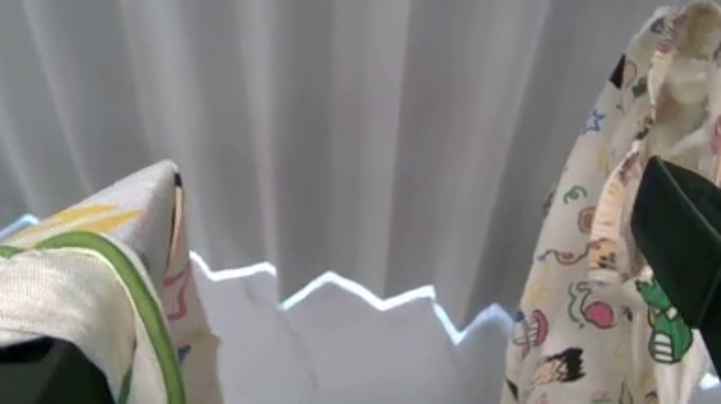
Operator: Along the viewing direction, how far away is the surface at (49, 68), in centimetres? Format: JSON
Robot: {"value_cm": 119.0}
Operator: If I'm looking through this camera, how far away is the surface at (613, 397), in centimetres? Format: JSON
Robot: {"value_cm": 40.3}
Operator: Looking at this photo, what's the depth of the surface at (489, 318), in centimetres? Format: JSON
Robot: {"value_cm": 145.9}
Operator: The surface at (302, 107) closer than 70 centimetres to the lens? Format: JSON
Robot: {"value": false}
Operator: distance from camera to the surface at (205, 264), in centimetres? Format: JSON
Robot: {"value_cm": 152.0}
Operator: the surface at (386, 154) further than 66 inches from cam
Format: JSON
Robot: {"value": false}
